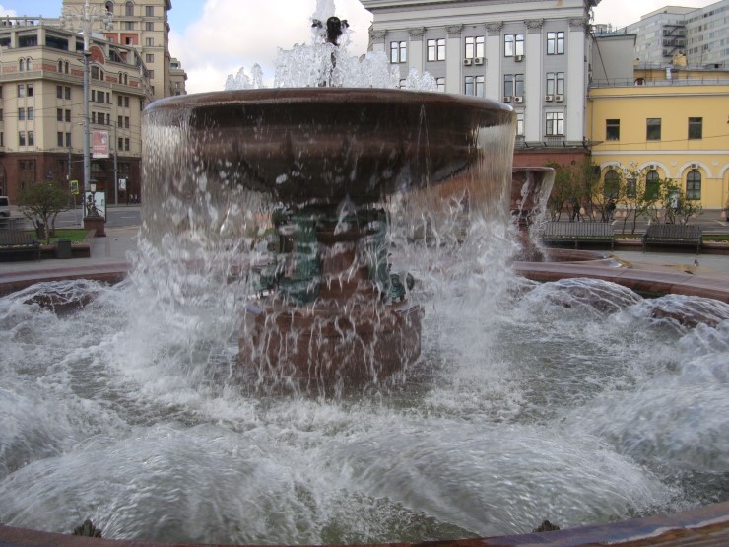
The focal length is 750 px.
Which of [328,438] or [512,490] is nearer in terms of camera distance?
[512,490]

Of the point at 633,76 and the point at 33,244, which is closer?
the point at 33,244

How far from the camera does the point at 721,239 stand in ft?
63.8

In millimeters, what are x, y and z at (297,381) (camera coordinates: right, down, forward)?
(-445, 715, 4965)

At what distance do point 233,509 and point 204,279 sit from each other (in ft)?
16.0

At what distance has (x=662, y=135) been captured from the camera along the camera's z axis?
151ft

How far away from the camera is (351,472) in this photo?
11.0ft

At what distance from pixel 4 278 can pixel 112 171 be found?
5829 cm

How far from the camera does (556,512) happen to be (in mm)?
2885

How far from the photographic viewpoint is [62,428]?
3.88 metres

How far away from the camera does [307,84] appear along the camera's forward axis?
244 inches

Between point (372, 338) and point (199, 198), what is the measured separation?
155 cm

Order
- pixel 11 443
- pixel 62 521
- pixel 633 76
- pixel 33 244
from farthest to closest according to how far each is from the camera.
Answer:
pixel 633 76
pixel 33 244
pixel 11 443
pixel 62 521

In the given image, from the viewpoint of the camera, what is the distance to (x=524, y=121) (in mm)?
44312

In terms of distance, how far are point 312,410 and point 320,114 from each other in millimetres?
1732

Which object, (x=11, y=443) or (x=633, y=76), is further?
(x=633, y=76)

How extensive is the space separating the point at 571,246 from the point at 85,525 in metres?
17.0

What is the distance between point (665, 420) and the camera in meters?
3.85

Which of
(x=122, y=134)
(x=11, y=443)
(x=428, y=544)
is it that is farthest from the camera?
(x=122, y=134)

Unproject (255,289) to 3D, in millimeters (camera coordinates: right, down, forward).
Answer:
(-810, 117, 5605)

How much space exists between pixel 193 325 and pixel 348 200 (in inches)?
86.4

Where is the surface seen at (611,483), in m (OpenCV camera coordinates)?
(1.01, 0.86, 3.07)

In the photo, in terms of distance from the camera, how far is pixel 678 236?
55.6 feet
